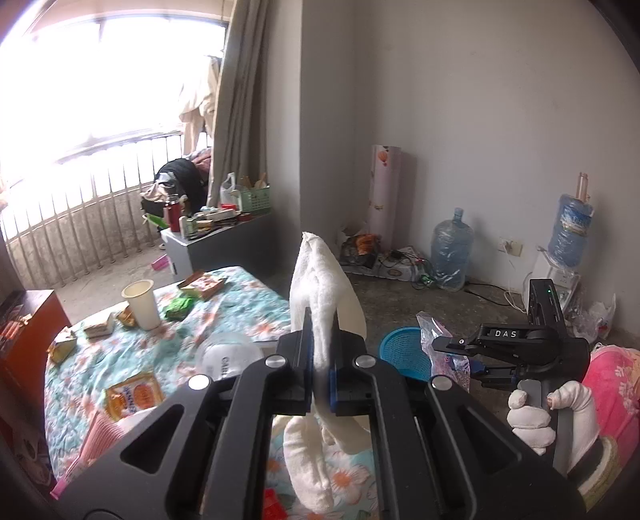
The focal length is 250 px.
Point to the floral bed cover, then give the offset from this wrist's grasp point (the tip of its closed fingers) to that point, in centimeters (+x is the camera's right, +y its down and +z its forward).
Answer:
[241, 303], offset (-16.9, 6.8, 36.1)

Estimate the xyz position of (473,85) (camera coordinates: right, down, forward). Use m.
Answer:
(0.963, -1.076, 1.057)

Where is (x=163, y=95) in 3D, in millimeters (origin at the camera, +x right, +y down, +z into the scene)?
(-1551, -1557, 1658)

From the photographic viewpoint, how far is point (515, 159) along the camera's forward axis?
108.9 centimetres

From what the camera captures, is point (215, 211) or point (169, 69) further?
point (169, 69)

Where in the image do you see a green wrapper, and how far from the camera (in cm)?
[180,305], 45.7 cm

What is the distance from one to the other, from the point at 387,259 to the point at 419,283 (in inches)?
10.13

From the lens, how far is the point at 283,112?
1258 millimetres

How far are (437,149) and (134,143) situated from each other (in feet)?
8.011

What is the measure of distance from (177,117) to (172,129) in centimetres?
17.1

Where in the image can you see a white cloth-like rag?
(321, 275)

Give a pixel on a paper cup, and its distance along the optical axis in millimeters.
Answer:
[141,303], 371 millimeters

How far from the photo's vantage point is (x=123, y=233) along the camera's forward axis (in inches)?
67.55

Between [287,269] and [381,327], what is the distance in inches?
30.15

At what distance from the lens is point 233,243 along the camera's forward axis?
122.5 cm

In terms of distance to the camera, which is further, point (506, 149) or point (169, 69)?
point (169, 69)

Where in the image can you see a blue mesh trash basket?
(404, 351)

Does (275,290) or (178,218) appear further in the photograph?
(275,290)

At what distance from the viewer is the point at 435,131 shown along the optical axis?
134.6cm

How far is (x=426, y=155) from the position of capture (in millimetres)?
1445

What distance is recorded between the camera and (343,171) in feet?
5.520

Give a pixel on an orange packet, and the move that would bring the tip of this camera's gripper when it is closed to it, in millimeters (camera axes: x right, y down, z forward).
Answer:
(132, 394), offset (-280, 173, 108)

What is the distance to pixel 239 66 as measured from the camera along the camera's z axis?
1108 millimetres
